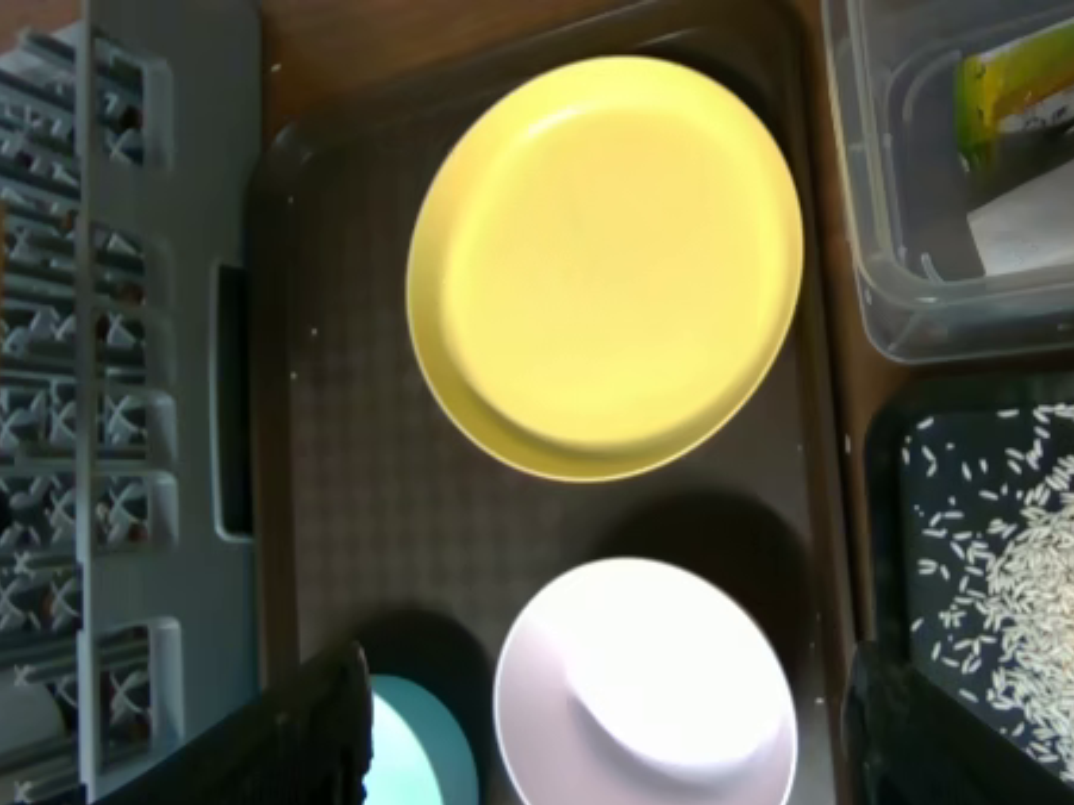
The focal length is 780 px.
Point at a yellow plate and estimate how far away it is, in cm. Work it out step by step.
Location: (608, 246)
Opposite edges: (604, 58), (604, 477)
Size in pixels = 477 − 58 = 419 px
Physical size ≈ 18.5 cm
Distance from the camera = focal length × physical size / size in pixels = 780 × 18.5 / 419 = 34.4 cm
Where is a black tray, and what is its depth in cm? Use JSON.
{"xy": [401, 522], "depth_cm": 39.0}
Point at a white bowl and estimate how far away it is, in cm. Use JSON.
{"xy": [644, 706], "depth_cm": 32.8}
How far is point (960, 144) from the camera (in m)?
0.28
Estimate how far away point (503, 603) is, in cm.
36.4
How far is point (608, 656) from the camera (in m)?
0.33
